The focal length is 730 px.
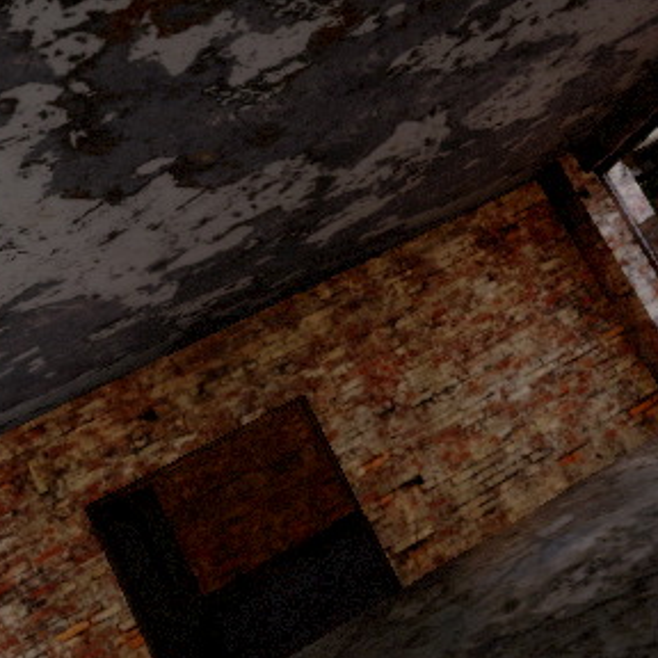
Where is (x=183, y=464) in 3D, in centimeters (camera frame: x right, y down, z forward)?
(-312, 292, 1626)

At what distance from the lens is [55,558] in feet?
23.7

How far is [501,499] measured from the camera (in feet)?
25.3

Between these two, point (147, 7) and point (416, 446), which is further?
point (416, 446)

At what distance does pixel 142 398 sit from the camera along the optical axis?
7.60 metres

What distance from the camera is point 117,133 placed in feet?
10.2

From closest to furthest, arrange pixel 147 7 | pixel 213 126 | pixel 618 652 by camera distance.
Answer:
pixel 147 7 → pixel 213 126 → pixel 618 652

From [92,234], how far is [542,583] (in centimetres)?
397

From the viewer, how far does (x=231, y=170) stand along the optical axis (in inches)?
158

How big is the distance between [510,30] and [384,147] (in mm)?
1156

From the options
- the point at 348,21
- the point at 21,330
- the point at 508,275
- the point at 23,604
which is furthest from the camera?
the point at 508,275

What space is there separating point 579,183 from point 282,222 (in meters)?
4.09

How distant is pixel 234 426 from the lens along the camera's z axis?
763 centimetres

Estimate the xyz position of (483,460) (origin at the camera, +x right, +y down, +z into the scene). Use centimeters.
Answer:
(166, 138, 779)

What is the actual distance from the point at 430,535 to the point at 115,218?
5075 millimetres

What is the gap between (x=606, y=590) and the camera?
15.2 feet

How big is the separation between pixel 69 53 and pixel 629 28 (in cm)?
407

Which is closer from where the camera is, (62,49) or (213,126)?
(62,49)

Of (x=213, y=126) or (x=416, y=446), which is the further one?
(x=416, y=446)

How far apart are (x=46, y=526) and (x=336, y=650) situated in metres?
3.02

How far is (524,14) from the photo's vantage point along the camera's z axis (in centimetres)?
391

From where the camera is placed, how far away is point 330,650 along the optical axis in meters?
6.72

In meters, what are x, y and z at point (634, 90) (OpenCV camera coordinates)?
(2.85, -2.24, 6.58)
